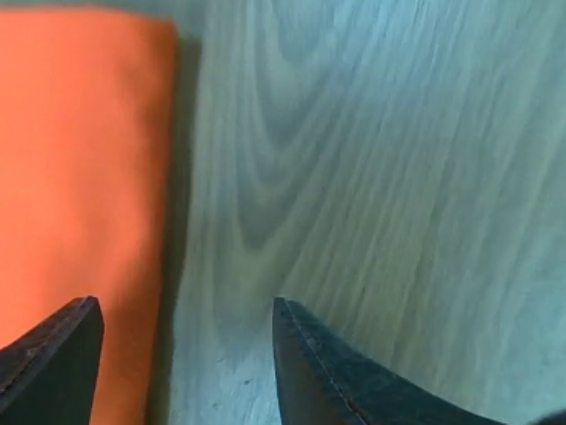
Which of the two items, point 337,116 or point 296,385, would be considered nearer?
point 296,385

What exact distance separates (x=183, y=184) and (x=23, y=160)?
46mm

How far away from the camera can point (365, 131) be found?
15.6 cm

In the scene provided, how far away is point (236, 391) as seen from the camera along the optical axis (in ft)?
0.572

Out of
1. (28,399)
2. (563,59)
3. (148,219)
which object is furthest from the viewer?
(148,219)

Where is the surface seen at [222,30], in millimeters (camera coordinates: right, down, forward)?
(-16, -48, 162)

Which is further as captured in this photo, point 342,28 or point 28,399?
point 342,28

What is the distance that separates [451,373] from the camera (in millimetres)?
158

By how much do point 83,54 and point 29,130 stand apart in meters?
0.026

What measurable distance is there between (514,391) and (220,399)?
7.9 cm

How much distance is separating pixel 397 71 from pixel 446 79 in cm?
1.2

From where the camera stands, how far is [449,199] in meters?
0.153

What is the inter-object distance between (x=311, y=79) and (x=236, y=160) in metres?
0.029

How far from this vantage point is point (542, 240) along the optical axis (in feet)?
0.489

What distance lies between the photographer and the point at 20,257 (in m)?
0.167

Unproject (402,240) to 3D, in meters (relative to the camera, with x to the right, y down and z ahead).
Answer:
(0.030, 0.007, 0.157)

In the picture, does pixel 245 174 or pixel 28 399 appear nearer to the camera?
pixel 28 399

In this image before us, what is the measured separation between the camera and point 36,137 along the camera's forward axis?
0.162 meters

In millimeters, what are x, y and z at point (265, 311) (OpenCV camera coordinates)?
(-5, 28, 169)

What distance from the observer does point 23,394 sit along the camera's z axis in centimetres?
8.3

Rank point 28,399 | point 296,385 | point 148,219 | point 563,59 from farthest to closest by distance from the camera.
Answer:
point 148,219 → point 563,59 → point 296,385 → point 28,399

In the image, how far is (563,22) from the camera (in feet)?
0.467

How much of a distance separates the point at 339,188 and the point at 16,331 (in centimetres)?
10.3
